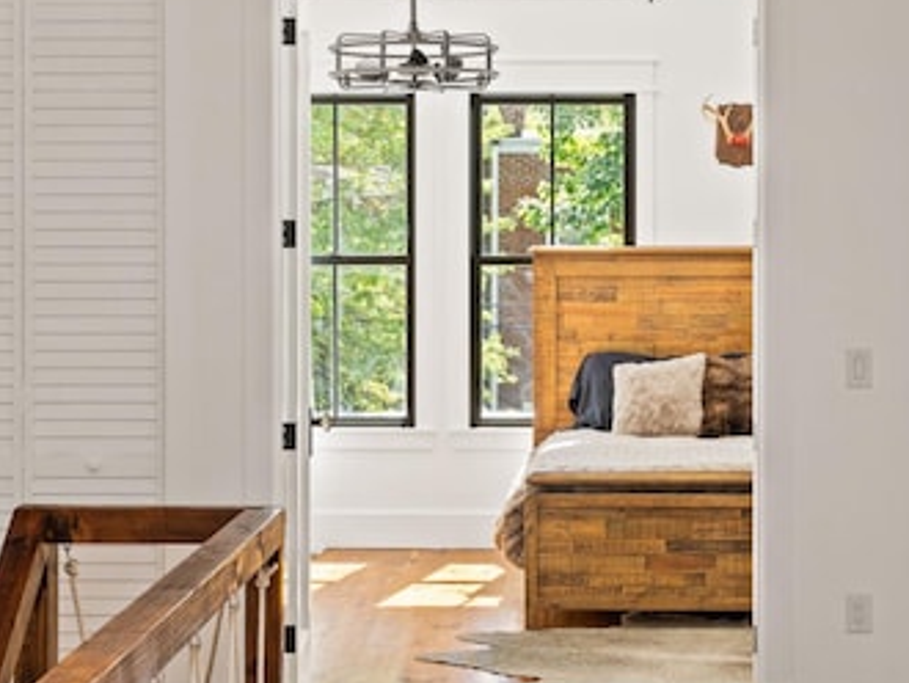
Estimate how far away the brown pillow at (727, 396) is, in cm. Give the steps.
Edge pixels: (726, 355), (726, 435)
Actual span ≈ 35.0 cm
Apparent span = 435 − 355 = 80 px
Focal length ≈ 1910 px
Distance from the camera = focal length × actual span ÷ apparent span = 1910 × 35.0 ÷ 80 = 835.6 cm
